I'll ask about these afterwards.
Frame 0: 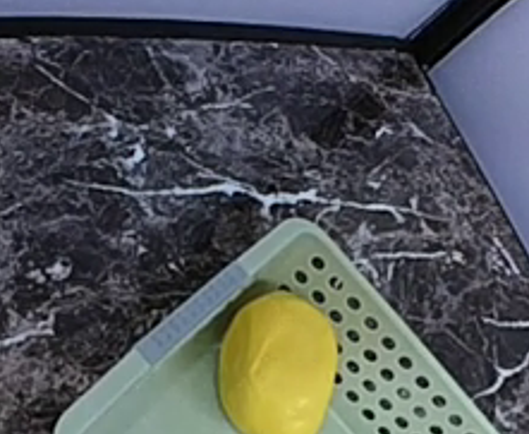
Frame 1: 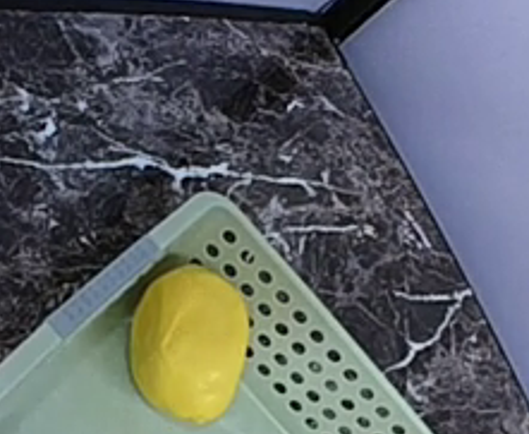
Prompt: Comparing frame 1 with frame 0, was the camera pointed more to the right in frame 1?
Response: yes

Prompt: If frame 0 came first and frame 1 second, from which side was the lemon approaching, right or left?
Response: right

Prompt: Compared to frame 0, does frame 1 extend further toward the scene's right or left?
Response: right

